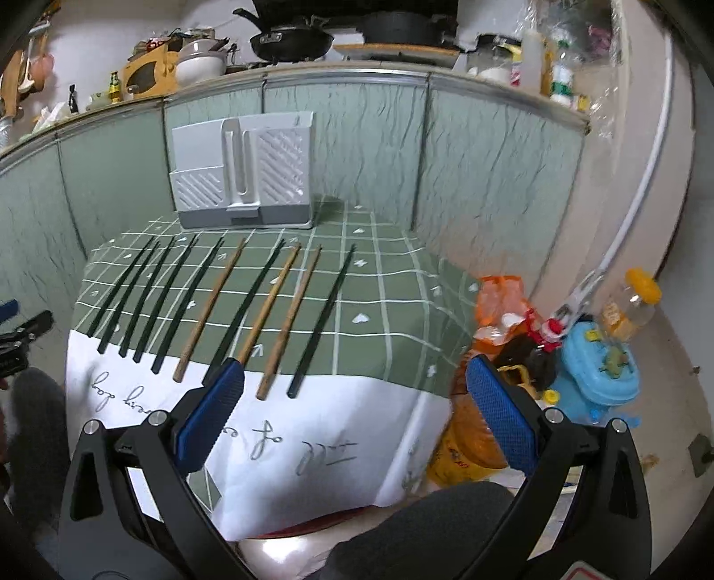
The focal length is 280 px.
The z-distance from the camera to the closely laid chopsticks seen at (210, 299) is 28 cm.
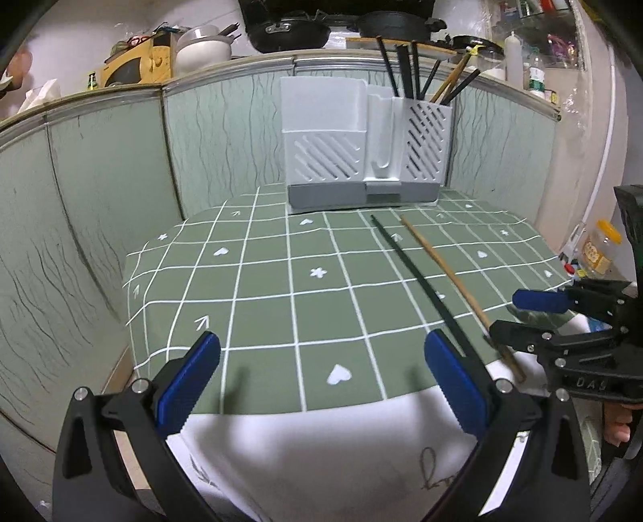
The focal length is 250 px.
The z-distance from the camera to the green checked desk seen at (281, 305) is 19 cm.
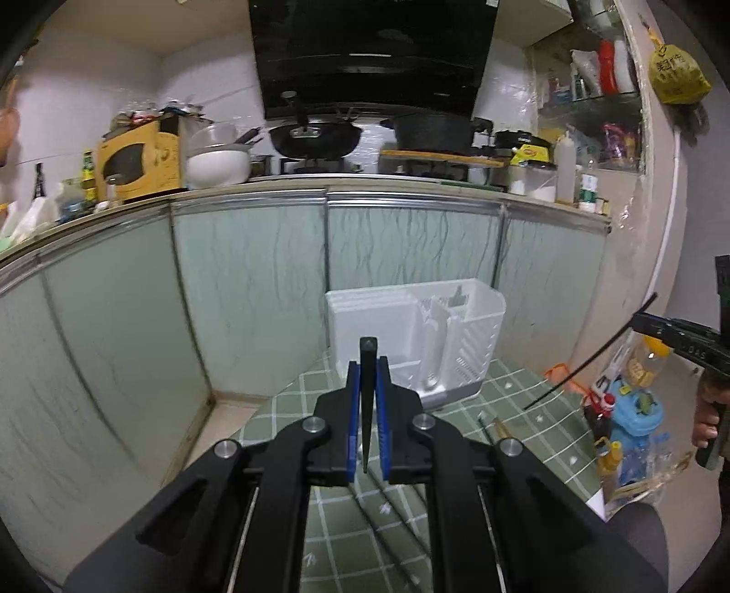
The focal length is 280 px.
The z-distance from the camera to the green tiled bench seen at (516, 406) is 41 cm.
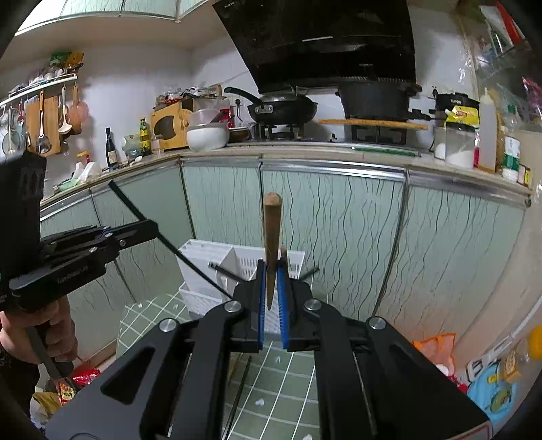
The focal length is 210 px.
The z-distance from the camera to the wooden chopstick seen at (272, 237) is 10 cm.
